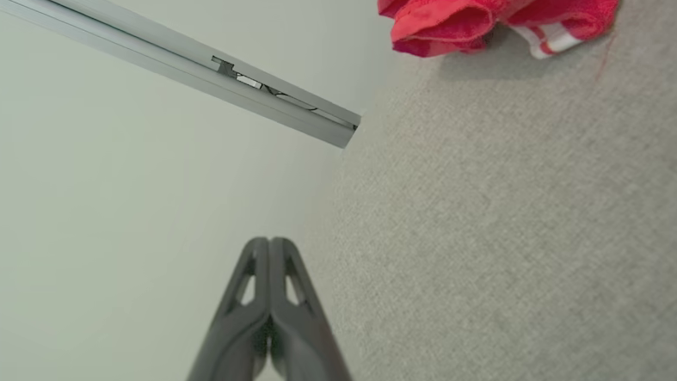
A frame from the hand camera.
Which is at a greater distance from the camera, the point at (x=568, y=151) or the point at (x=224, y=193)?
[1] the point at (x=568, y=151)
[2] the point at (x=224, y=193)
2
The point at (x=35, y=352) and the point at (x=52, y=237): which one is nearer to the camera?
[1] the point at (x=35, y=352)
[2] the point at (x=52, y=237)
2
The point at (x=595, y=168) further away than the point at (x=116, y=227)?
[1] No
[2] Yes
1
Distance of the point at (x=239, y=353) from the lens?
[1] 6.9 centimeters
[2] 1.8 centimeters
[3] 0.9 centimeters
[4] 3.5 centimeters
1
